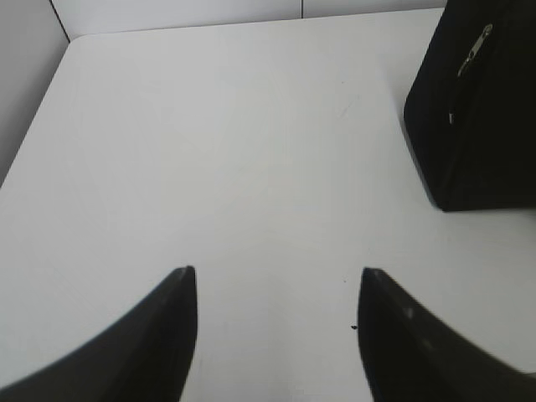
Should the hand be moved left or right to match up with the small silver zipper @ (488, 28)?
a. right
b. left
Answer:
a.
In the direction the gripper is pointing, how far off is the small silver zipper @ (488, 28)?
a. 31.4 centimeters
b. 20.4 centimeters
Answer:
b.
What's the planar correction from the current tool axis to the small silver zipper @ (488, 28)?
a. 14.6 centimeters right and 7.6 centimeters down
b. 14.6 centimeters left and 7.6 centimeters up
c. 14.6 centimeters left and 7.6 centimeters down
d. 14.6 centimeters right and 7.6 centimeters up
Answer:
d.
